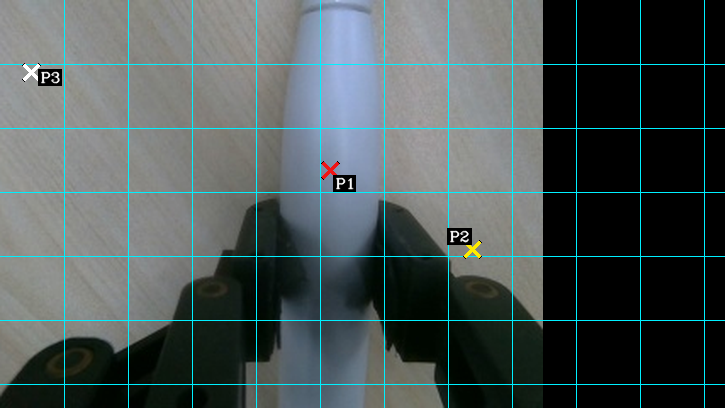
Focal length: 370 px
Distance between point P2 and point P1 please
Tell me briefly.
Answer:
Roughly 2.6 in.
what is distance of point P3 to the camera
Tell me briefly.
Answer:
Estimated at 4.1 in.
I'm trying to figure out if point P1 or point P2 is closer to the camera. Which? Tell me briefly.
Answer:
Point P1.
